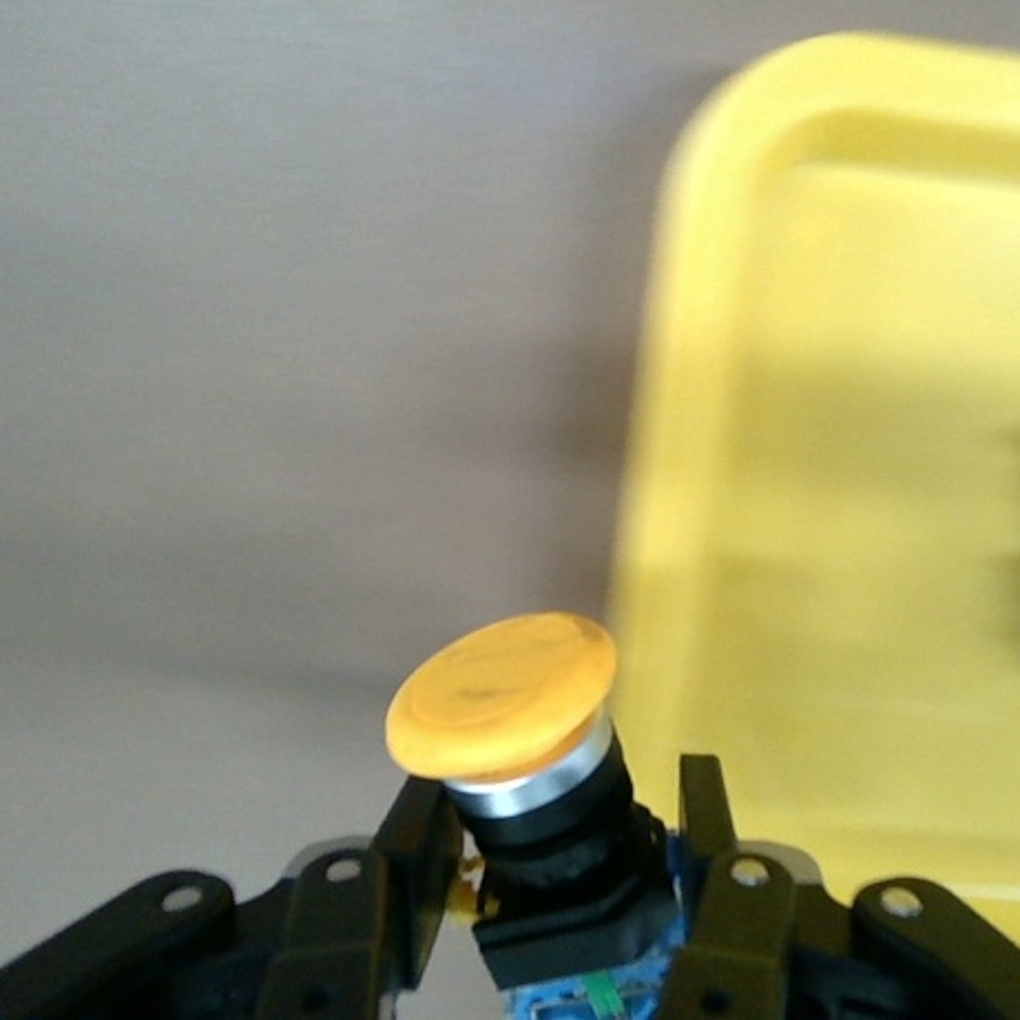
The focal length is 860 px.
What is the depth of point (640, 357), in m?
0.22
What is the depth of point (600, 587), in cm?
24.5
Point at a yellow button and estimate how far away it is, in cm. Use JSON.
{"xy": [501, 704], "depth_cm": 13.7}
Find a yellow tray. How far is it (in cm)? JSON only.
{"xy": [939, 257], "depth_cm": 21.6}
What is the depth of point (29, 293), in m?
0.21
